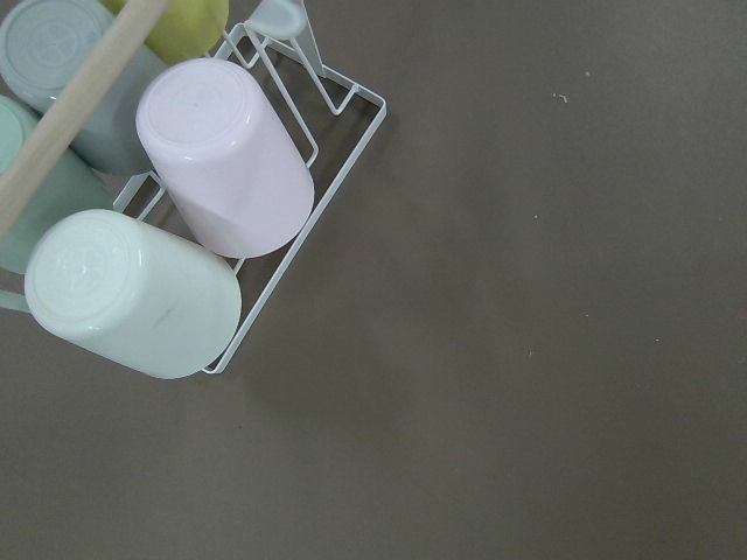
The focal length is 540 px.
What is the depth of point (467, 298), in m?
0.375
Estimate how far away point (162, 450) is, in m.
0.371
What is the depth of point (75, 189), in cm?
28.3
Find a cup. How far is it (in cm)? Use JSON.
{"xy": [222, 151], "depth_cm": 23.3}
